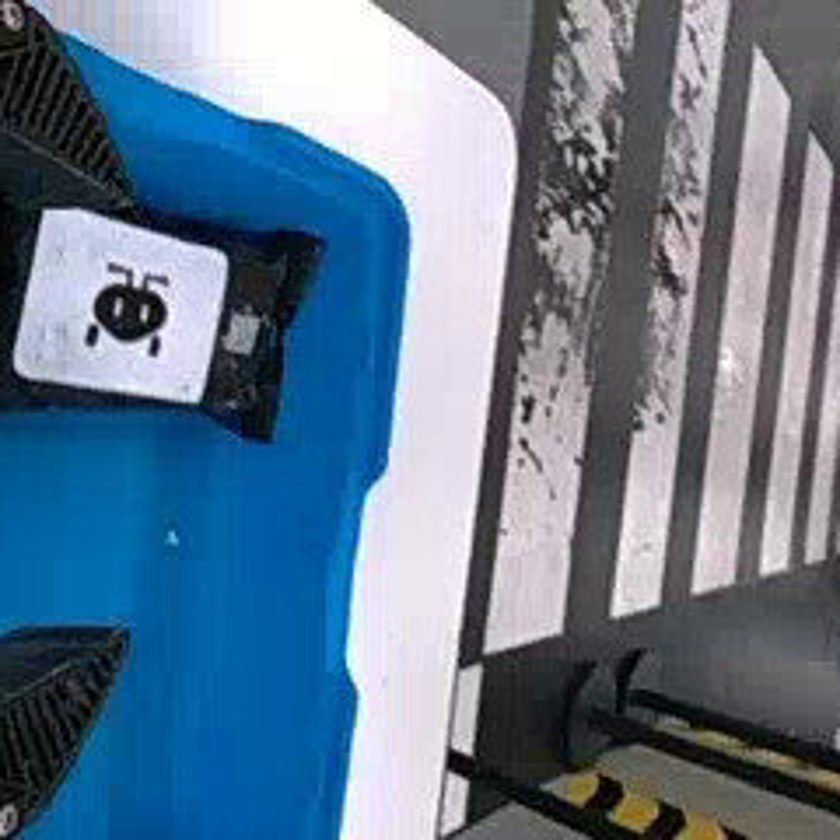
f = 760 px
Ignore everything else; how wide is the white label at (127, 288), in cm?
Somewhere near 6.5 cm.
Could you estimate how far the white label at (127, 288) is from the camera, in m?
It's about 0.250 m away.
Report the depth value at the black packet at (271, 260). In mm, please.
The camera is 299 mm from the black packet at (271, 260).
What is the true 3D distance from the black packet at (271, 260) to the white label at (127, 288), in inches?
Just about 2.6 in.
